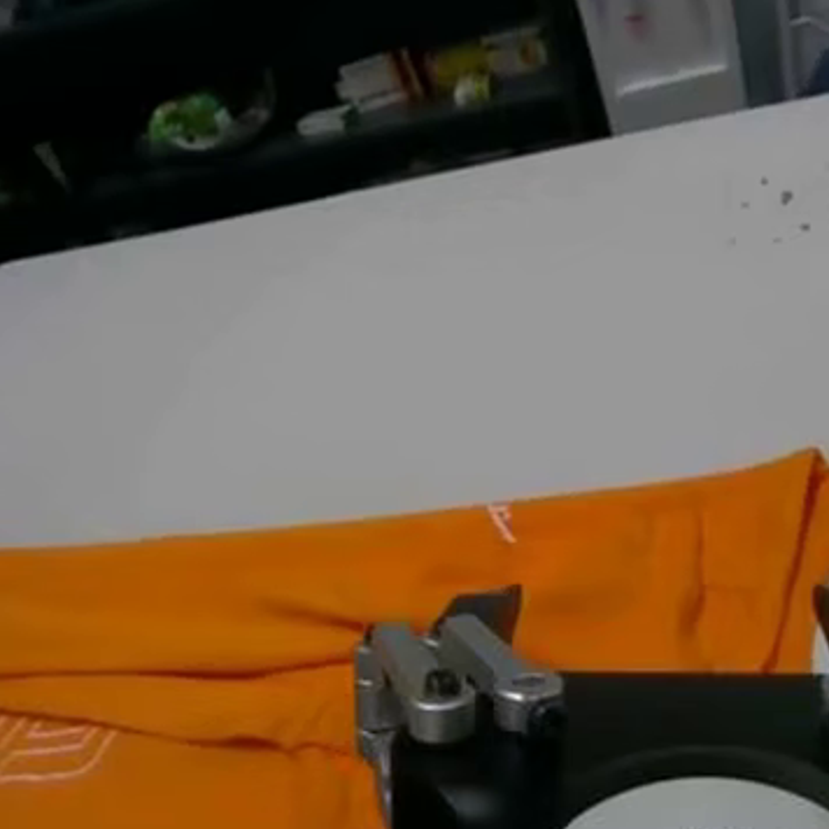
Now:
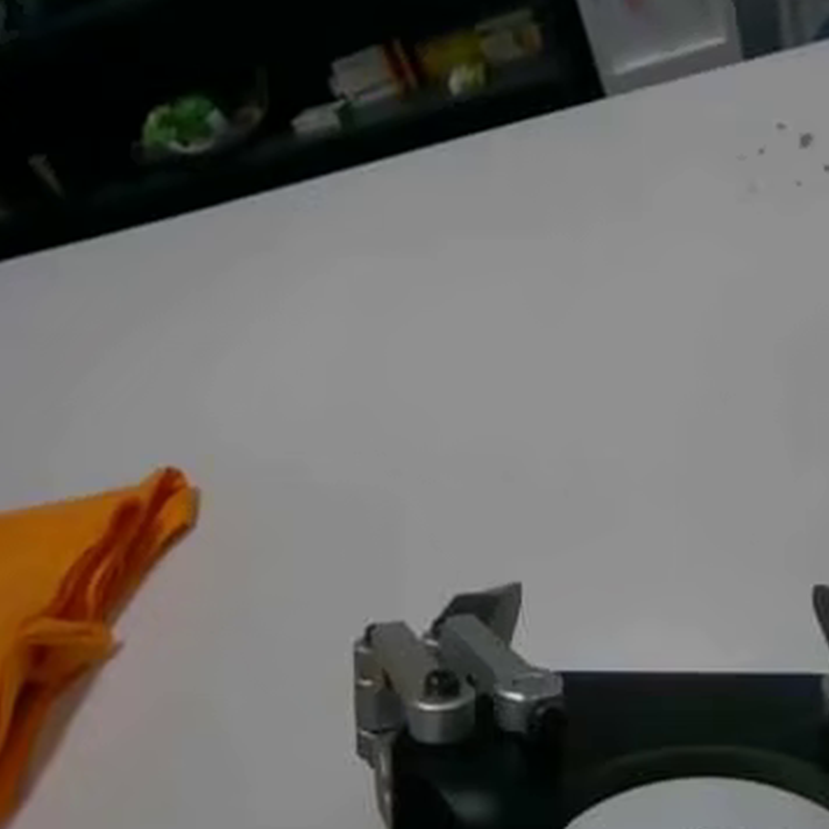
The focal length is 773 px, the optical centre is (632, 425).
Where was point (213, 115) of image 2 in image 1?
[219, 114]
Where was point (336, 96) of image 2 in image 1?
[342, 100]
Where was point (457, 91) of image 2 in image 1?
[461, 103]
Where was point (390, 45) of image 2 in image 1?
[397, 53]
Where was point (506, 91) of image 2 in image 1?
[509, 107]
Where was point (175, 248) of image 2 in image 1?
[184, 260]
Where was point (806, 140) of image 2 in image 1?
[790, 197]
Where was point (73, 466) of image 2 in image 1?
[81, 474]
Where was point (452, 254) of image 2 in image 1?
[452, 287]
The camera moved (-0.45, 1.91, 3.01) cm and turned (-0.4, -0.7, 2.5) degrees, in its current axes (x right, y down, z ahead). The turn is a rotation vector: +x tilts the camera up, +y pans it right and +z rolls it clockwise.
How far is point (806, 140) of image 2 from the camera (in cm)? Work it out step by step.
Match in image 1: (790, 197)
Lens distortion: small
Corrected for the turn = (790, 197) rotated by (0.4, 0.7, -2.5) degrees = (790, 184)
Shift in y = 184 - 140 = 44 px
Pixels from centre = 184 - 425 = -241 px
Depth = (focal length * move down - pixels from centre * move ahead) / shift = (773 * 1.91 - (-241) * 3.01) / 44 = (1476.43 - (-725.41)) / 44 = 2201.84 / 44 = 50.0 cm
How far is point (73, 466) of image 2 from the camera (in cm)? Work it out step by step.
Match in image 1: (81, 474)
Lens distortion: small
Corrected for the turn = (81, 474) rotated by (0.4, 0.7, -2.5) degrees = (98, 492)
Shift in y = 492 - 466 = 26 px
Pixels from centre = 492 - 425 = 67 px
Depth = (focal length * move down - pixels from centre * move ahead) / shift = (773 * 1.91 - 67 * 3.01) / 26 = (1476.43 - 201.67) / 26 = 1274.76 / 26 = 49.0 cm
